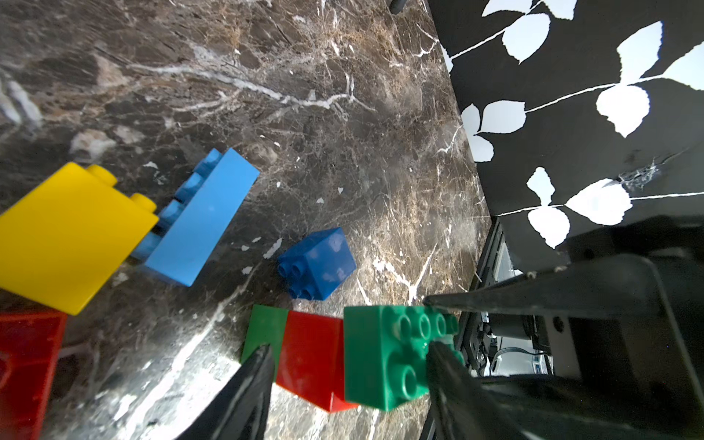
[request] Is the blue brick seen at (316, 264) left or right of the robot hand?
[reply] left
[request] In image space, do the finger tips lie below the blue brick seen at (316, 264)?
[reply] Yep.
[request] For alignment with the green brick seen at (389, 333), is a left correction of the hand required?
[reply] Nope.
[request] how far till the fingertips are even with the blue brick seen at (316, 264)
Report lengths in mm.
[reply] 64
